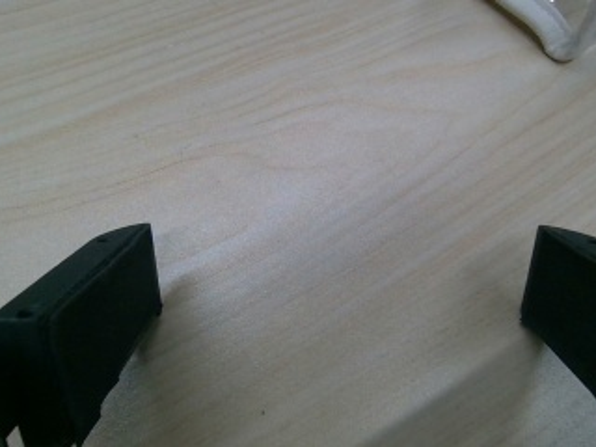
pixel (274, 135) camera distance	120mm
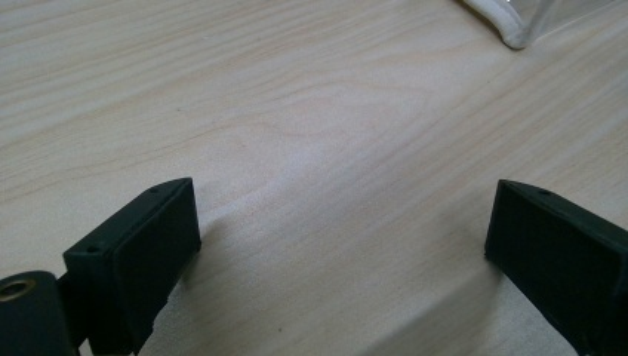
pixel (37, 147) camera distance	112mm
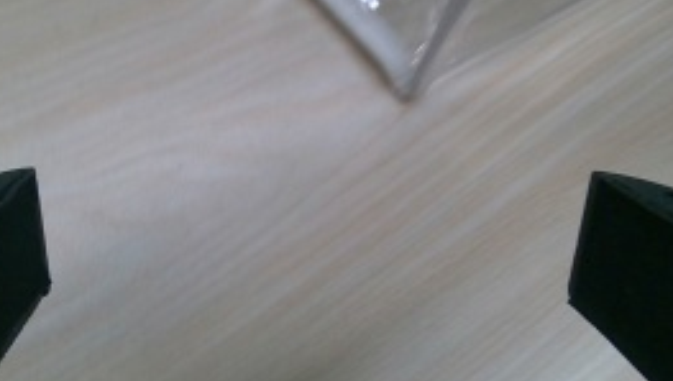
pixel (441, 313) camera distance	162mm
